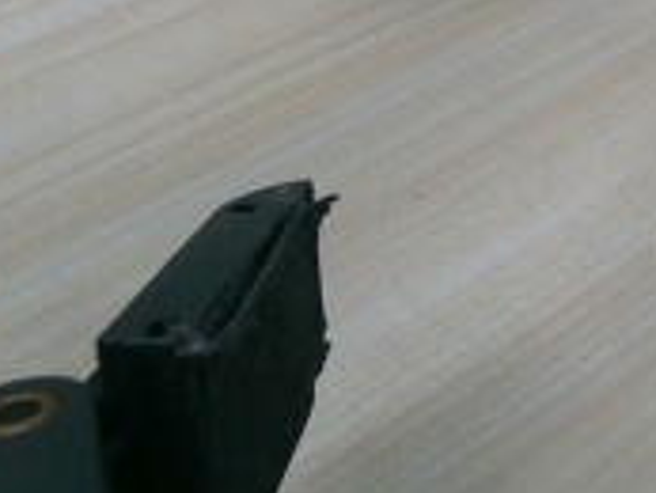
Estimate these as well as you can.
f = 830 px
Which one's further back, the spot at (149, 388) or the spot at (551, 309)?
Answer:
spot at (551, 309)
Less than 0.09 m from the camera: is that where the spot at (96, 210) is? Return a boolean.
Answer:
False
how far away is the spot at (89, 168) from the camera in this shot
Measure in m. Digits only.
Answer:
0.17
What distance separates the spot at (111, 407) from the camera? Measure in m. Digits only.
Answer:
0.07
From the spot at (96, 210), how far is the spot at (149, 388)? Measure in m. Digits only.
Answer:
0.10
